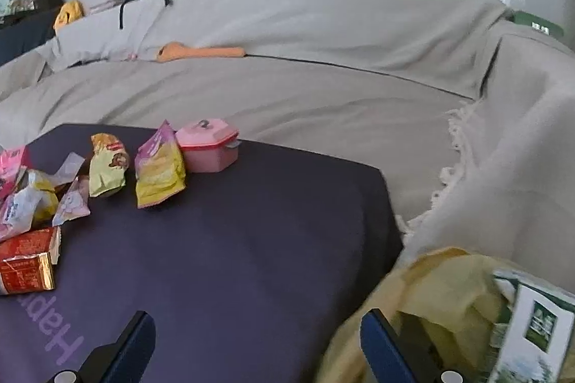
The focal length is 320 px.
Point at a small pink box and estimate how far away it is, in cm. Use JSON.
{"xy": [210, 144], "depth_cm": 29.6}
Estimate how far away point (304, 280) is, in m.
0.20
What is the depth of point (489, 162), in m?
0.19
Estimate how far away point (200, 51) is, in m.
0.92
